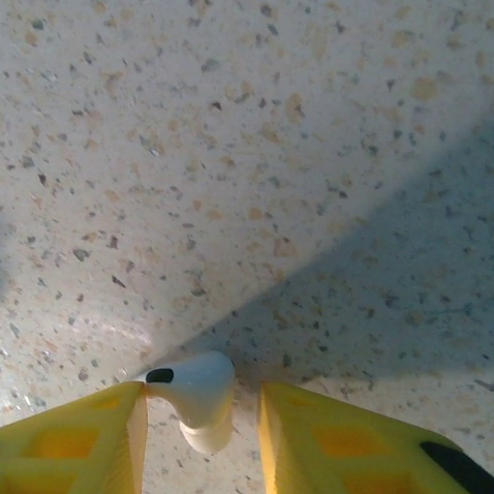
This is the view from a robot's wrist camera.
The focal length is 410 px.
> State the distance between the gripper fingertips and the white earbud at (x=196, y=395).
It's 5 millimeters.
